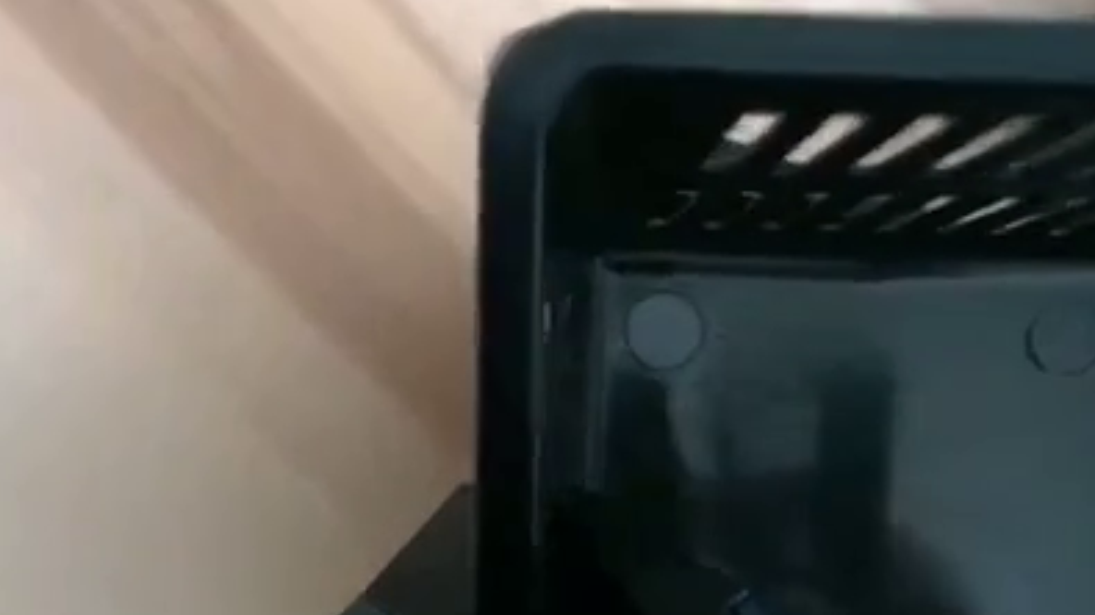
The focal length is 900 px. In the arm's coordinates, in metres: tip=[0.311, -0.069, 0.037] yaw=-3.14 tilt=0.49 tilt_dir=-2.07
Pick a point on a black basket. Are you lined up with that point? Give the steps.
Black basket: pixel (913, 275)
Where the gripper would land: (439, 483)
Offset right in the picture ~ 0.069 m
Offset up in the picture ~ 0.034 m
Picture right, in the arm's axes = (cos(yaw), sin(yaw)) = (cos(-3.14), sin(-3.14)) = (-1.000, -0.002)
Picture up, in the arm's axes = (-sin(yaw), cos(yaw)) = (0.002, -1.000)
Move = offset right * picture right + offset up * picture up = 0.069 * (-1.000, -0.002) + 0.034 * (0.002, -1.000) = (-0.069, -0.034) m
New position = tip + move = (0.311, -0.069) + (-0.069, -0.034) = (0.242, -0.103) m
Distance to move = sqrt((-0.069)**2 + (-0.034)**2) = 0.077 m
Lined up (within 0.02 m)? 0.077 >= 0.02, so no
